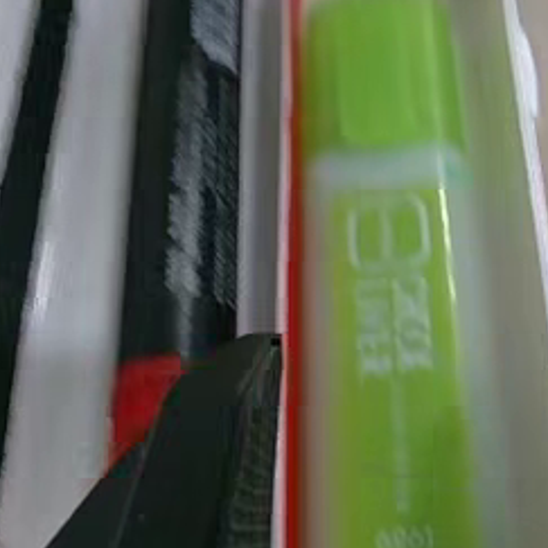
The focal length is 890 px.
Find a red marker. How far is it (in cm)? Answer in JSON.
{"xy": [174, 188], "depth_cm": 12.9}
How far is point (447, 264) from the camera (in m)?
0.12
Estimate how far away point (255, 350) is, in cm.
11.3
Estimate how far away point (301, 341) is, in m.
0.12
